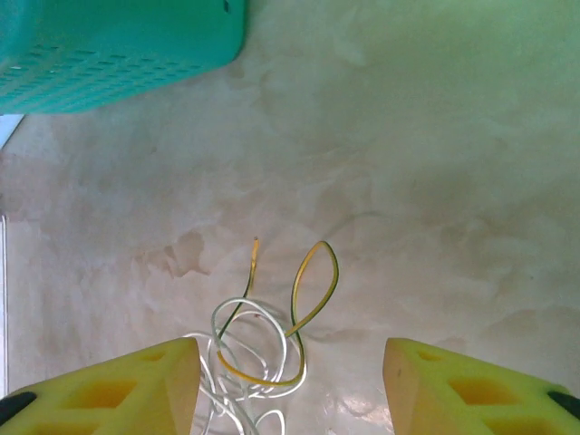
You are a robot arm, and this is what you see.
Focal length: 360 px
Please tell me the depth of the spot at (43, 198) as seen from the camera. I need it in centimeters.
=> It's about 35.8 centimeters away.
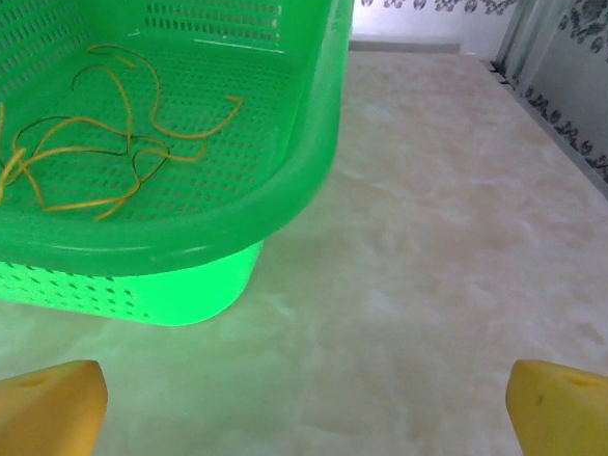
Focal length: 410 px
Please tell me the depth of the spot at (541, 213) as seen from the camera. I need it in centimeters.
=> It's about 27.2 centimeters away.
